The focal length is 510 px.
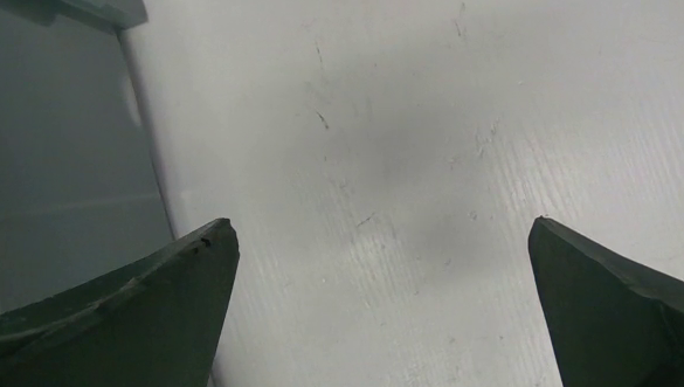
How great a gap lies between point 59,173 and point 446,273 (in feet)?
0.70

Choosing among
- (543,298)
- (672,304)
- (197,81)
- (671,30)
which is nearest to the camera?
(672,304)

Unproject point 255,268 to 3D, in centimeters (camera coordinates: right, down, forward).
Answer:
(-5.4, 4.7, 33.0)

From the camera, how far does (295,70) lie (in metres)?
0.32

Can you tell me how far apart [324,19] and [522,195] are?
164 millimetres

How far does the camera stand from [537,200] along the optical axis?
0.965ft

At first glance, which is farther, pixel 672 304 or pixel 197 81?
pixel 197 81

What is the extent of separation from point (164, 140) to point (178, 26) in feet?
0.25

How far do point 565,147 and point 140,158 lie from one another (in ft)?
0.84

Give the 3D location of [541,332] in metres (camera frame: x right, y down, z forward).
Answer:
(0.121, 0.084, 0.298)

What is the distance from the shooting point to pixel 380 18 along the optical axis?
1.007 feet

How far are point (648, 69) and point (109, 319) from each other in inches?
12.03

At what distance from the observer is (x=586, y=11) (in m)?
0.28

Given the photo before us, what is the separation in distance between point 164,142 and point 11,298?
156mm

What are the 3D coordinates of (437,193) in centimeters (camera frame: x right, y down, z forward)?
(5.9, -0.1, 30.6)

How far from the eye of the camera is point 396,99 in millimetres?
308

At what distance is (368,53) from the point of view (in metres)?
0.31

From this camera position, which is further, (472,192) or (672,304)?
(472,192)

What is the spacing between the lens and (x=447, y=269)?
0.31 metres

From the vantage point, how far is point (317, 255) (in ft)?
1.06

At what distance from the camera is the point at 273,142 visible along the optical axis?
1.063 feet

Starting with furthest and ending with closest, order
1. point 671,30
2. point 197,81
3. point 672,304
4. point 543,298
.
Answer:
1. point 197,81
2. point 671,30
3. point 543,298
4. point 672,304

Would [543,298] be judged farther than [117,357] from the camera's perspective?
Yes
